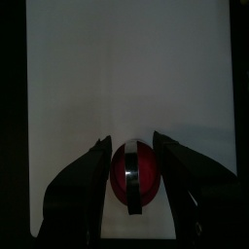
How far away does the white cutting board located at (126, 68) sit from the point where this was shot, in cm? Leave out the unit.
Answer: 21.2
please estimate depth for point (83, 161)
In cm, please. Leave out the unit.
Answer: 9.7
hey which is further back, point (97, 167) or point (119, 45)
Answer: point (119, 45)
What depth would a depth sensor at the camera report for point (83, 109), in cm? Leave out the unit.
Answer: 21.7
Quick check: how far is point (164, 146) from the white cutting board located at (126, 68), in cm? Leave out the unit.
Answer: 12.5
